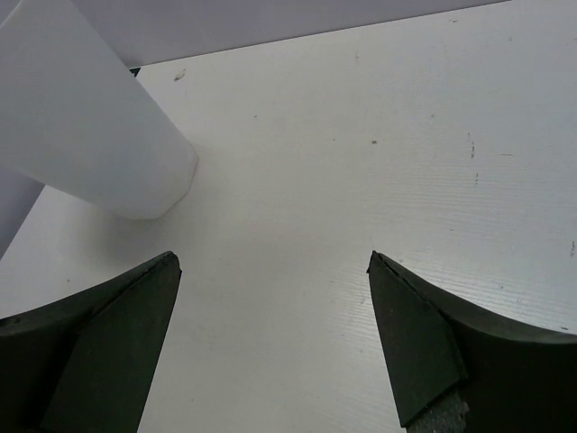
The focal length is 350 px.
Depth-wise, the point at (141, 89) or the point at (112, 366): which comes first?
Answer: The point at (112, 366).
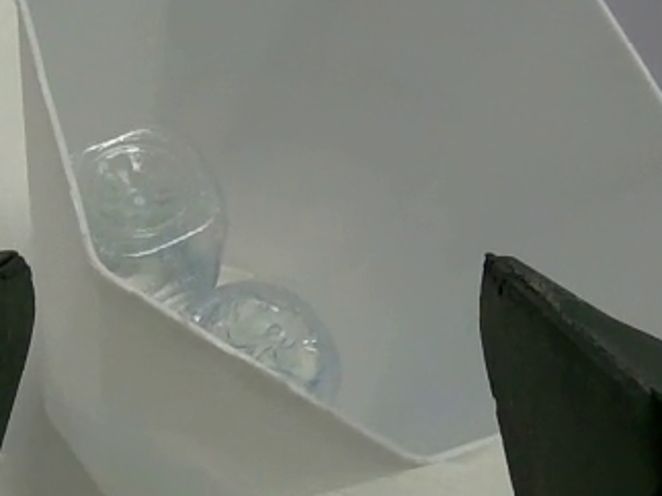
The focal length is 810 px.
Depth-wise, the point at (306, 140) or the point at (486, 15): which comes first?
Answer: The point at (486, 15).
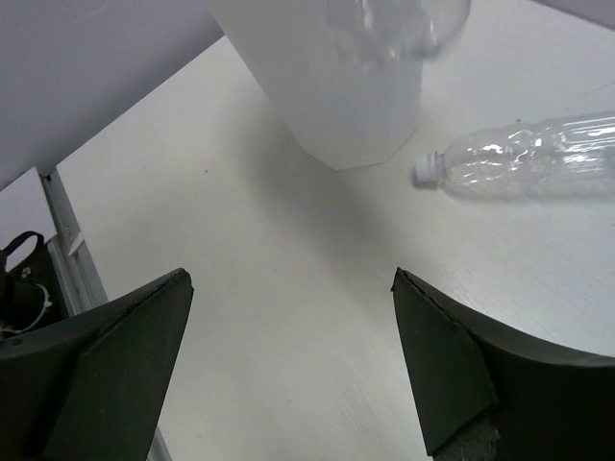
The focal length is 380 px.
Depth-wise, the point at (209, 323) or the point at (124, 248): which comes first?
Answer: The point at (209, 323).
